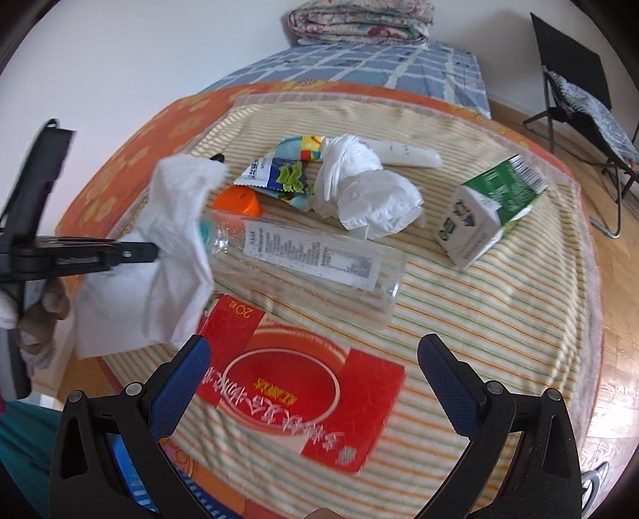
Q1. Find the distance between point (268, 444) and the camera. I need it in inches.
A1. It's roughly 5.4 in from the lens.

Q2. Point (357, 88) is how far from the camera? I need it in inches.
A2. Looks like 15.8 in.

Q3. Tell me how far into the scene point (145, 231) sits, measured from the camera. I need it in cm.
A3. Estimated at 16.9 cm.

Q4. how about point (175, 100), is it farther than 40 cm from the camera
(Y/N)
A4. Y

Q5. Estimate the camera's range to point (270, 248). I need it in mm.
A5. 212 mm from the camera.

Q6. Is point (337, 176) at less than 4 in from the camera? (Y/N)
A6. N

